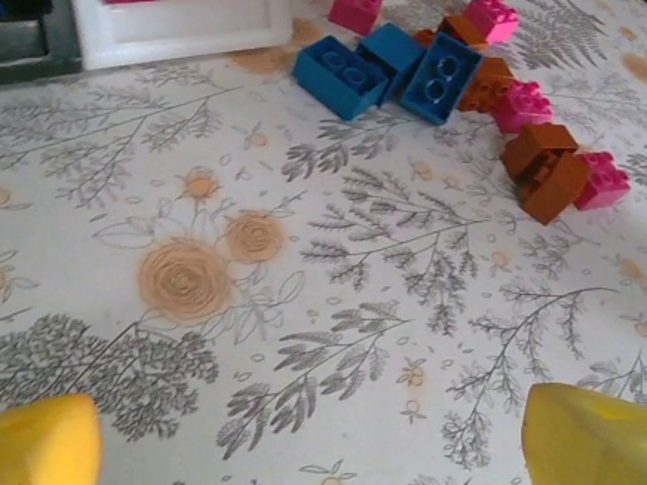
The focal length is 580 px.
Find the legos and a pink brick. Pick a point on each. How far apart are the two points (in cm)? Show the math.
Legos: at (441, 80), depth ≈ 35.4 cm
Pink brick: at (355, 3), depth ≈ 39.7 cm
Offset in the image plane ≈ 7.9 cm
Depth offset = 39.7 - 35.4 = 4.3 cm
Total distance = sqrt(offset in the image plane^2 + depth offset^2) = sqrt(7.9^2 + 4.3^2) = 9.0 cm
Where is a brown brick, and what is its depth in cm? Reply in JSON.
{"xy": [548, 169], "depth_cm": 33.7}
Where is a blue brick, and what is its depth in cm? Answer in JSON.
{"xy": [340, 76], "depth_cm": 35.1}
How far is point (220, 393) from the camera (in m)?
0.229
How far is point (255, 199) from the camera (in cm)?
29.4
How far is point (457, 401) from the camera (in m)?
0.259
